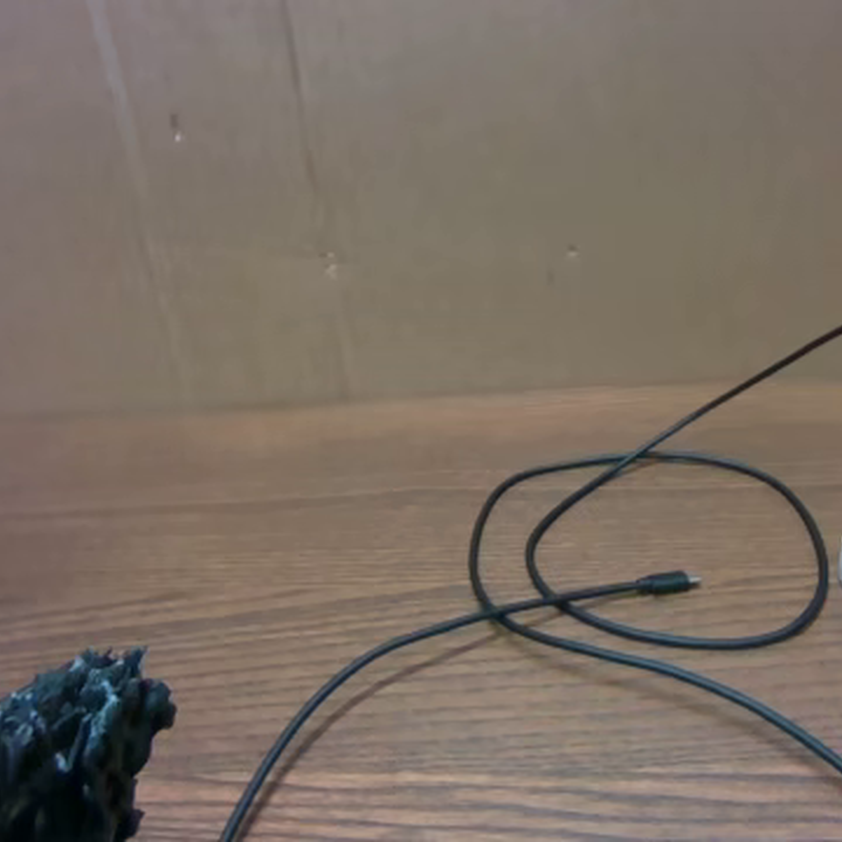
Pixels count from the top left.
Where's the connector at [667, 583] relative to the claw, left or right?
The answer is right.
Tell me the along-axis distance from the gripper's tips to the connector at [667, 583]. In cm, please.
24.8 cm more.
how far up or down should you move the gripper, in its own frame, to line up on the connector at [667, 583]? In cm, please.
Move 16.8 cm down.
